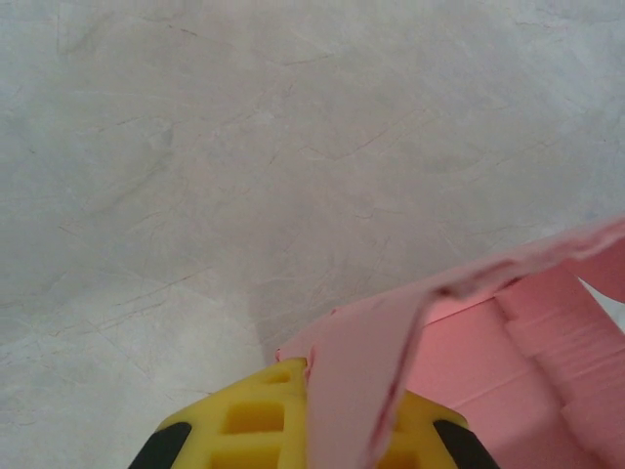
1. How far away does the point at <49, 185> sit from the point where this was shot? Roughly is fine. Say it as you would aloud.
one hundred eighty-five millimetres
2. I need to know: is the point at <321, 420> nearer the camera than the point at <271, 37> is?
yes
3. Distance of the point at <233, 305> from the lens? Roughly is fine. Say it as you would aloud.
one hundred ninety-two millimetres
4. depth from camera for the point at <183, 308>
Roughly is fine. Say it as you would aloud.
one hundred eighty-six millimetres
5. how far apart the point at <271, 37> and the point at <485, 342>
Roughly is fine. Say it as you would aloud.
two hundred twenty-seven millimetres
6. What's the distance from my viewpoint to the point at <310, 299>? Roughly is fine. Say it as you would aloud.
two hundred three millimetres
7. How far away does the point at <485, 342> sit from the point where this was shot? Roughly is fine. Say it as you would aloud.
two hundred twenty-one millimetres
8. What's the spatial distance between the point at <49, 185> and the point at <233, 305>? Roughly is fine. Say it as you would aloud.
one hundred seven millimetres
